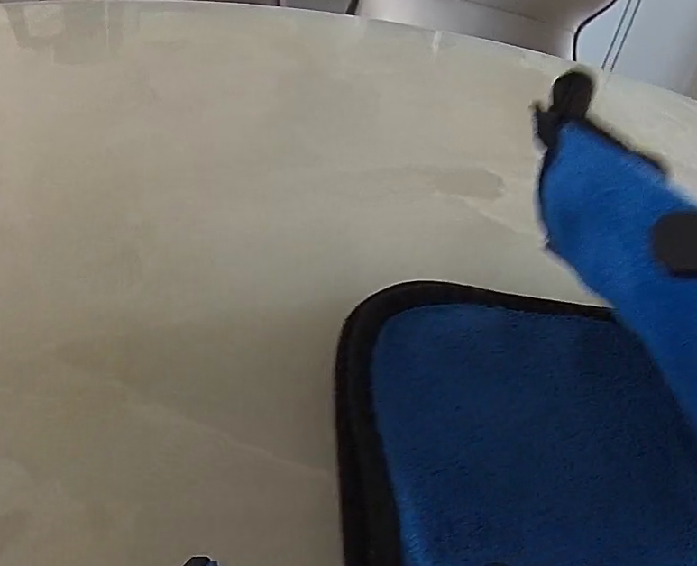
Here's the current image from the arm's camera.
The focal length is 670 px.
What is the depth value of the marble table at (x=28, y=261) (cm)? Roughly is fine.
27
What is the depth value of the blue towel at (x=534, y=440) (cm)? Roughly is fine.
23
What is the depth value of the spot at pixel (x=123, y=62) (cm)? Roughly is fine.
42
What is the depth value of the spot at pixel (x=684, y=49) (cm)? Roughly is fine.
130
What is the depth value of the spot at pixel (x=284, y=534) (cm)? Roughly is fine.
19
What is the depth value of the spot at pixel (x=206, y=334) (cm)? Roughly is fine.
25
